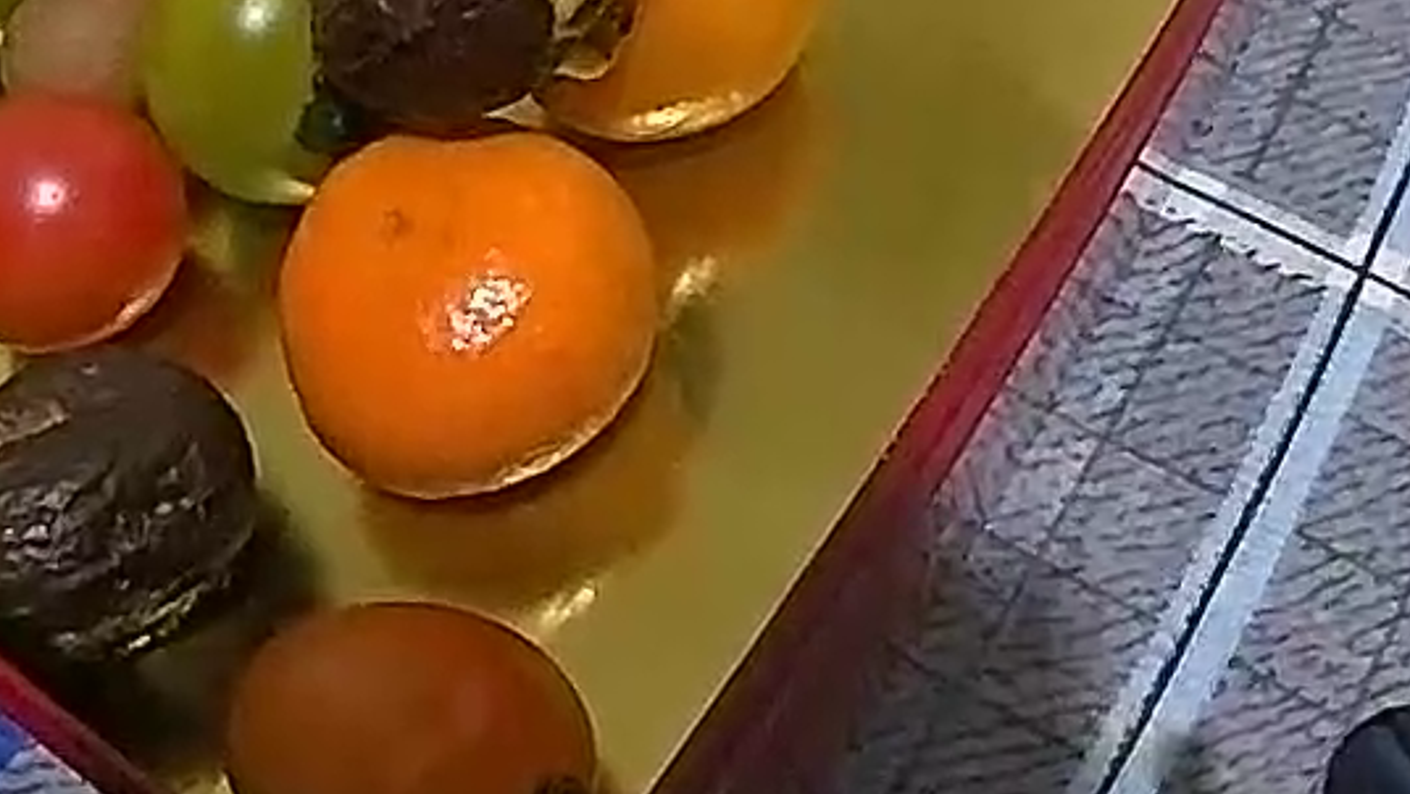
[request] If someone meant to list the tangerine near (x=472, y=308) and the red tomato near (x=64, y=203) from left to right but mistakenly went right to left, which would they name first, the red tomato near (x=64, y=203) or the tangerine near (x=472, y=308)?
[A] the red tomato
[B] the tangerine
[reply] [B] the tangerine
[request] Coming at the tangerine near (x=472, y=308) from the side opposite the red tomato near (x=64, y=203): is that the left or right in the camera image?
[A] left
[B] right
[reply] [B] right
